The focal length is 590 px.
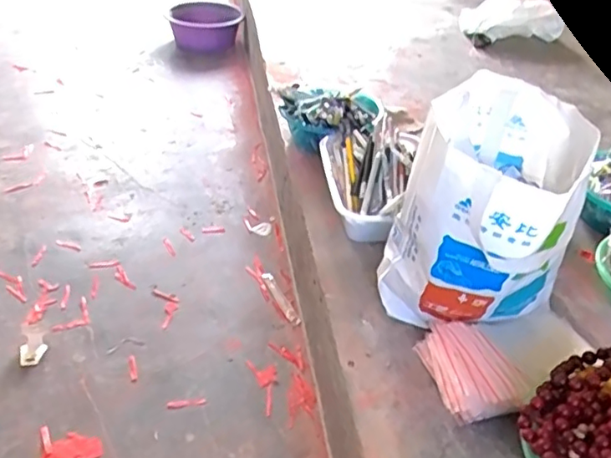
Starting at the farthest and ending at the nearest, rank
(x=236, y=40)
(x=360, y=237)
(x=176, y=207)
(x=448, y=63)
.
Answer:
(x=236, y=40)
(x=448, y=63)
(x=176, y=207)
(x=360, y=237)

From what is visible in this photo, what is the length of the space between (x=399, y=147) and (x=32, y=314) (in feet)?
2.440

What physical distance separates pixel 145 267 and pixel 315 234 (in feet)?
1.276

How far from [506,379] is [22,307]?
85.6 centimetres

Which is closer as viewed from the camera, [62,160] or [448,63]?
[62,160]

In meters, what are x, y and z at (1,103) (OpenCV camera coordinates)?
(-0.941, -0.389, 1.799)

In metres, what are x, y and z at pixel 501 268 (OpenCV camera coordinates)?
(0.236, 0.048, 0.714)

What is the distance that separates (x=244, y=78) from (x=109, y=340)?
1098 mm

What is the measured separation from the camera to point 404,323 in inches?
34.31

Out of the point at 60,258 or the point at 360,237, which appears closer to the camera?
the point at 360,237

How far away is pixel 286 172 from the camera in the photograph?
49.42 inches

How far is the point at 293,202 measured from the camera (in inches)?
46.93

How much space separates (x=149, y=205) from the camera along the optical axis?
1.358 meters

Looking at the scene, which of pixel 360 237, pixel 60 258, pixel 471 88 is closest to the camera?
pixel 471 88

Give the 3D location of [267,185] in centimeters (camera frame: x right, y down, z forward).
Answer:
(-9.3, -10.8, 144.3)

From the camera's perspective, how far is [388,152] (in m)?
1.033

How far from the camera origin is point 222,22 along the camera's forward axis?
6.685 ft

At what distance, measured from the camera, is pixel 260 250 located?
1.260 metres

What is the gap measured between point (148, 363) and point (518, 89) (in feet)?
2.388

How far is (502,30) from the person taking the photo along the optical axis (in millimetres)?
1791

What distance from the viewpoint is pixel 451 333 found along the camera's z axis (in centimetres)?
77.9

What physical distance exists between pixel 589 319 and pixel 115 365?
2.538ft

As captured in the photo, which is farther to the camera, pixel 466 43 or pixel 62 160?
pixel 466 43
